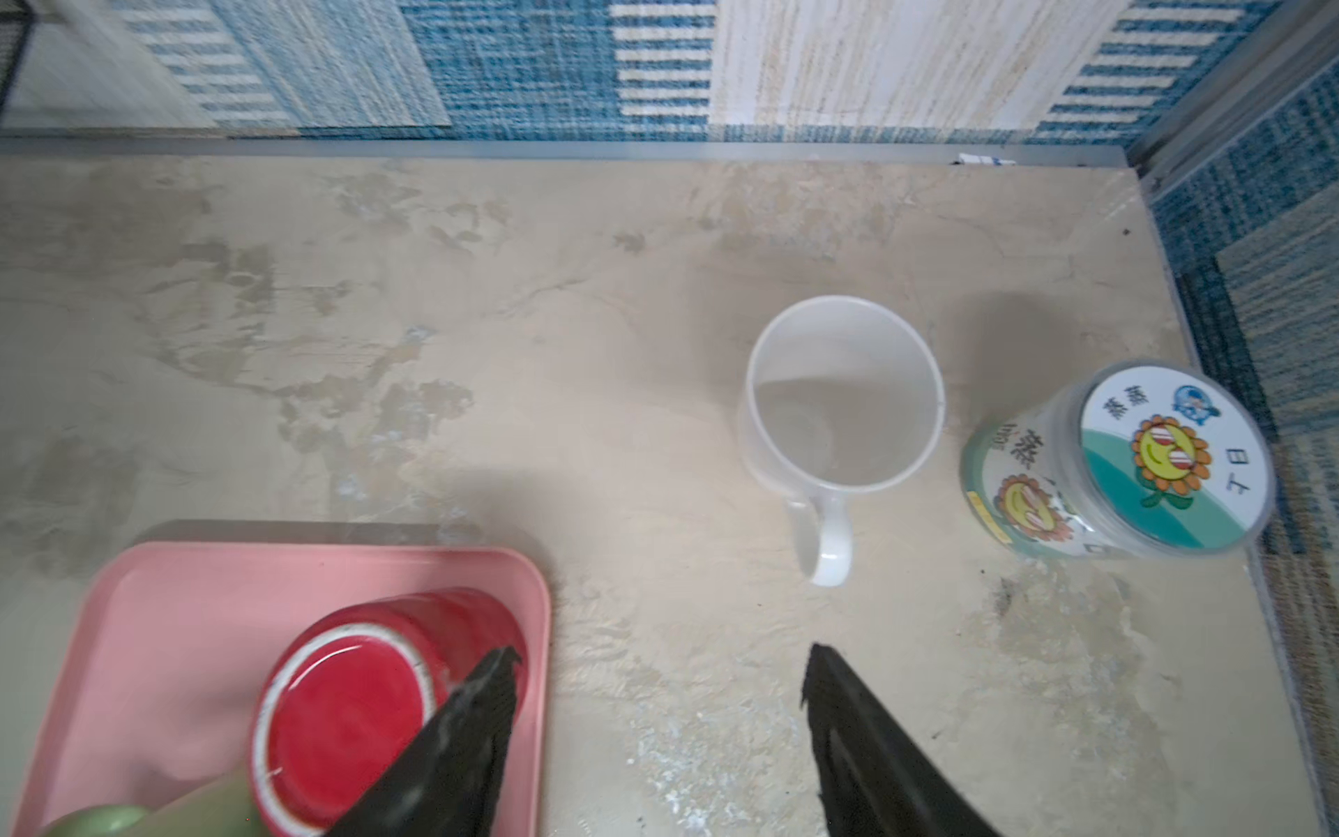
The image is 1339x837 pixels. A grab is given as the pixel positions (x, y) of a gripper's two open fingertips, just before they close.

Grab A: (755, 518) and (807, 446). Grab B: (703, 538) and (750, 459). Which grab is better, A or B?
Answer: A

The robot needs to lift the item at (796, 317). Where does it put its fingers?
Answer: [[734, 373], [900, 486]]

